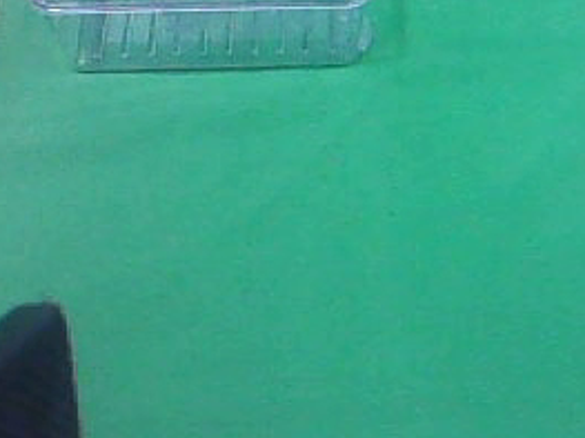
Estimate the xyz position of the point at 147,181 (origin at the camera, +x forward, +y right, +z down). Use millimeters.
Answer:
(430, -55, -15)

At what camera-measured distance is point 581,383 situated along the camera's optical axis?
1.228 feet

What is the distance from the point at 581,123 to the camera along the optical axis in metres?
0.433

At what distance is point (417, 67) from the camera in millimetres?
454

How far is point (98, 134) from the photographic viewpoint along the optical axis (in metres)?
0.445

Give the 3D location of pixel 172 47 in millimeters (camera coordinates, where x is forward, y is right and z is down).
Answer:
(456, -49, -70)

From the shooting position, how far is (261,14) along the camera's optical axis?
429mm

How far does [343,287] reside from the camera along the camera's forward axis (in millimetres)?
399

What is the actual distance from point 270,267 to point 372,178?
0.054 m

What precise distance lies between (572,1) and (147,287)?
8.62 inches

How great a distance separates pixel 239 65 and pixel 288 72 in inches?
0.81

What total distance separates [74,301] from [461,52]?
0.183m

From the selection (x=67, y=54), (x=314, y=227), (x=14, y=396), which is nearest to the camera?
(x=14, y=396)

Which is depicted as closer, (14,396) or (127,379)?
(14,396)

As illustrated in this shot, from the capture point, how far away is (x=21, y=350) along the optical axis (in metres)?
0.107

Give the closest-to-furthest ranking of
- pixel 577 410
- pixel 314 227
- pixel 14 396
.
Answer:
1. pixel 14 396
2. pixel 577 410
3. pixel 314 227

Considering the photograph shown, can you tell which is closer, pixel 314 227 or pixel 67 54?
pixel 314 227

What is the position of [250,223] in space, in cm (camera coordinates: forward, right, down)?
(41.7, -1.6, 0.1)

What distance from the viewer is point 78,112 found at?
1.481 ft

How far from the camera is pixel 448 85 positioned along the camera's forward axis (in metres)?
0.448

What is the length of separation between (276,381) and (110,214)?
0.093 metres

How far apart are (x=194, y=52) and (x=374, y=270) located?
4.86 inches

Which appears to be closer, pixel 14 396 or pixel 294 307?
pixel 14 396
